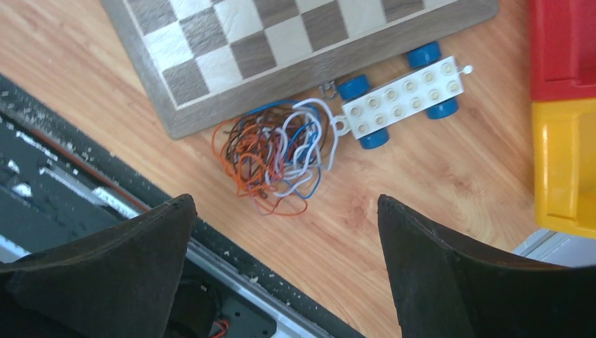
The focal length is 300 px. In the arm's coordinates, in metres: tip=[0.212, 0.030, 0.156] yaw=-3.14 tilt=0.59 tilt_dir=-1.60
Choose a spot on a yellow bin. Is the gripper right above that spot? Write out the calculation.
Yellow bin: at (562, 162)
Going straight down, the gripper lands at: (286, 149)
Gap right in the picture ≈ 0.232 m
Gap up in the picture ≈ -0.010 m
Picture right, in the arm's axes = (cos(yaw), sin(yaw)) = (cos(-3.14), sin(-3.14)) = (-1.000, -0.002)
Picture up, in the arm's axes = (-sin(yaw), cos(yaw)) = (0.002, -1.000)
Move = gap right * picture right + gap up * picture up = 0.232 * (-1.000, -0.002) + (-0.010) * (0.002, -1.000) = (-0.232, 0.010) m
Goal = tip + move = (0.212, 0.030) + (-0.232, 0.010) = (-0.020, 0.040) m
Distance to move = sqrt((-0.232)^2 + 0.010^2) = 0.232 m
Lined up (within 0.02 m)? 0.232 >= 0.02, so no
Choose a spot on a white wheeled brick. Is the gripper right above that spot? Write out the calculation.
White wheeled brick: at (402, 97)
Going straight down, the gripper lands at: (286, 149)
Gap right in the picture ≈ 0.096 m
Gap up in the picture ≈ 0.043 m
Picture right, in the arm's axes = (cos(yaw), sin(yaw)) = (cos(-3.14), sin(-3.14)) = (-1.000, -0.002)
Picture up, in the arm's axes = (-sin(yaw), cos(yaw)) = (0.002, -1.000)
Move = gap right * picture right + gap up * picture up = 0.096 * (-1.000, -0.002) + 0.043 * (0.002, -1.000) = (-0.096, -0.043) m
Goal = tip + move = (0.212, 0.030) + (-0.096, -0.043) = (0.116, -0.013) m
Distance to move = sqrt((-0.096)^2 + (-0.043)^2) = 0.105 m
Lined up (within 0.02 m)? 0.105 >= 0.02, so no
